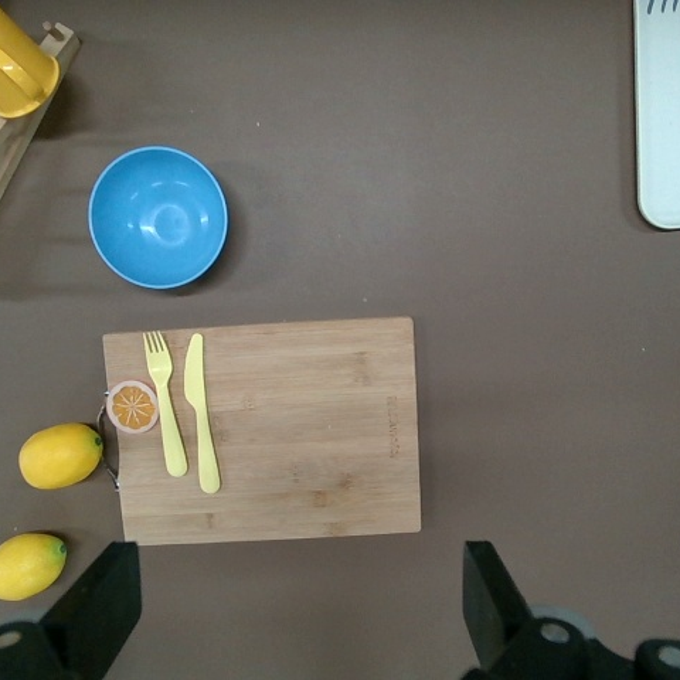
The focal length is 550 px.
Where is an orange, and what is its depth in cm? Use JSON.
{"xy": [132, 411], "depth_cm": 58.1}
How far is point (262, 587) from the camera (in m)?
0.617
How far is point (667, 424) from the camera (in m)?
0.600
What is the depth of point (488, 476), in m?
0.605
